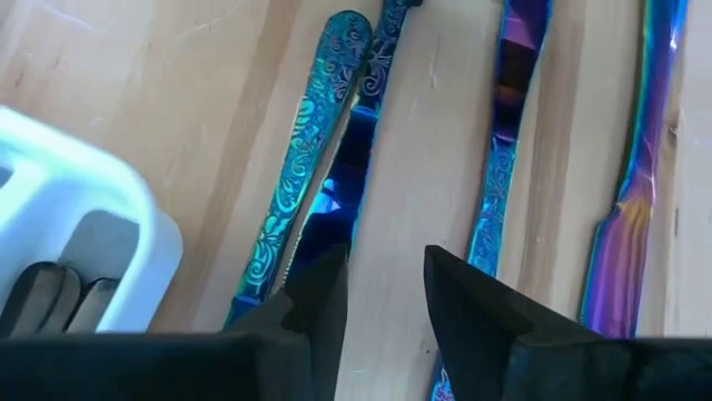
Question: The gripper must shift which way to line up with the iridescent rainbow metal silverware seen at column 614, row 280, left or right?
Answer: right

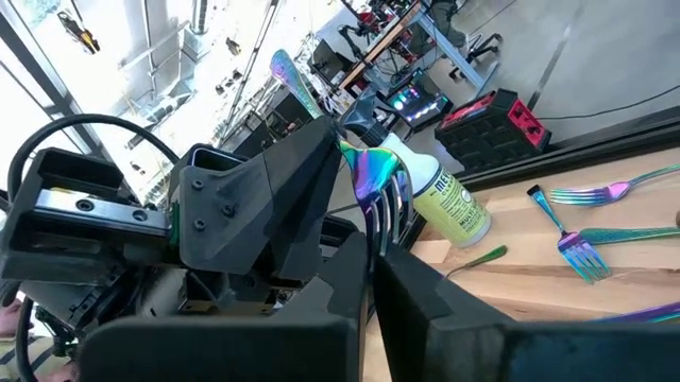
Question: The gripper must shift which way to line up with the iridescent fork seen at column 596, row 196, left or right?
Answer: right

